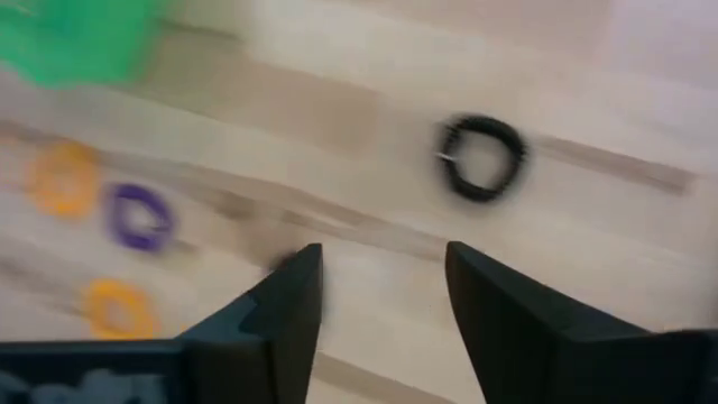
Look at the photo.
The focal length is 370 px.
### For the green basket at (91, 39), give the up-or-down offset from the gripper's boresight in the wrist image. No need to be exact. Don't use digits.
Up by seven centimetres.

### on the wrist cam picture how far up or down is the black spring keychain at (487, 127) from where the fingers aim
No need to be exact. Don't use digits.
Up by two centimetres.

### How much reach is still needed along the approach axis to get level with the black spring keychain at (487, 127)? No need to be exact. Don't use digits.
Twelve centimetres.

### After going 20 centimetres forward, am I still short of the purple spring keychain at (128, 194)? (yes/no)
No.

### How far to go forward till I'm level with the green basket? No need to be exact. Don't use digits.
Thirteen centimetres.

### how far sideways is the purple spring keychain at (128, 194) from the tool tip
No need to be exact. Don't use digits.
Left by eighteen centimetres.

